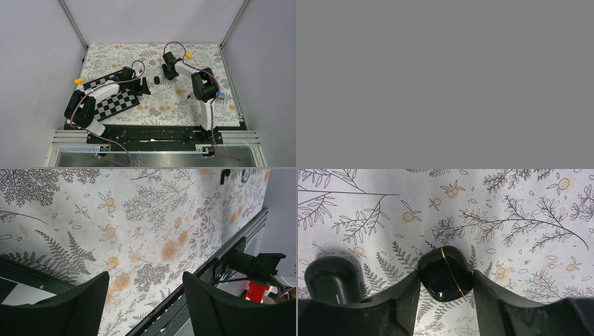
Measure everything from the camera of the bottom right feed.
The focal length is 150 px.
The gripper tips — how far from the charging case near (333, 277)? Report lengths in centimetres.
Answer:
The charging case near (333, 277) lies roughly 9.6 centimetres from the fingertips.
